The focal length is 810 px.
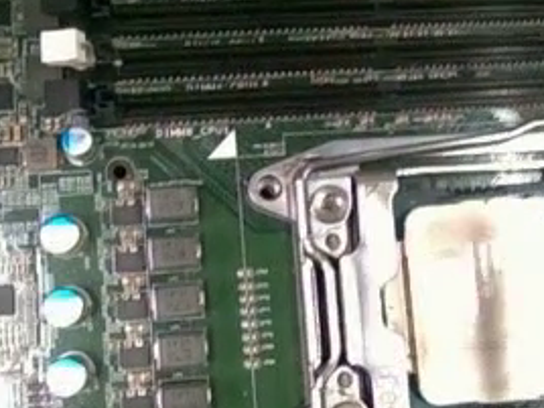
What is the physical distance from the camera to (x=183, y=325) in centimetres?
17.6

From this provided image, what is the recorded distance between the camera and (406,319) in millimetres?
176

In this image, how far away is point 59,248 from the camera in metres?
0.169

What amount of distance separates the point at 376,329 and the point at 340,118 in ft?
0.160

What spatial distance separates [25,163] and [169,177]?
0.031m

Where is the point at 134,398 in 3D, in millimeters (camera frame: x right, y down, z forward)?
(-29, 42, 174)

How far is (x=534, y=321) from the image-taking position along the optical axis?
0.177 m

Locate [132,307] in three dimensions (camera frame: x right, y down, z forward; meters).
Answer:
(-0.030, 0.022, 0.176)

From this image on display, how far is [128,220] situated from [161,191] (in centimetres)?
1.1

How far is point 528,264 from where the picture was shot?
17.8cm

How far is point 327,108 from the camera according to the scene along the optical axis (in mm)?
184

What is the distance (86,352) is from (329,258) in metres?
0.056

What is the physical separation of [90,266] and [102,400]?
2.9cm

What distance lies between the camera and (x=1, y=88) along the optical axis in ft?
0.586

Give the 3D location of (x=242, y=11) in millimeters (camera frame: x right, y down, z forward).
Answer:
(-7, -44, 184)

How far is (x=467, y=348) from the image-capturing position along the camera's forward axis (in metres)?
0.175

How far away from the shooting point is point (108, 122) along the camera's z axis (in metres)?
0.176
